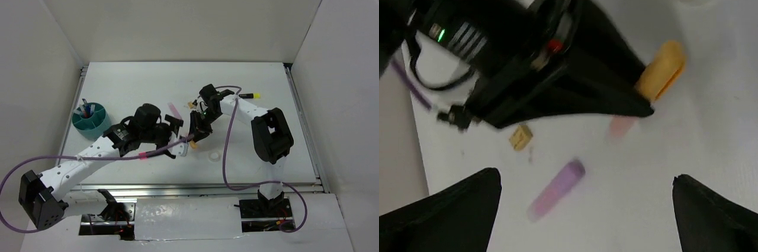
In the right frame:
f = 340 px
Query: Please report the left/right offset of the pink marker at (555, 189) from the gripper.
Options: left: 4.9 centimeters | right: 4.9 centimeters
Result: left: 4.9 centimeters
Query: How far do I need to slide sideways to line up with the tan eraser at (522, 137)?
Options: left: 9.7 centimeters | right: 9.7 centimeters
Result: left: 9.7 centimeters
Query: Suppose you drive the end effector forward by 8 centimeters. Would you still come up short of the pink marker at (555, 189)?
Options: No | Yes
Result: Yes
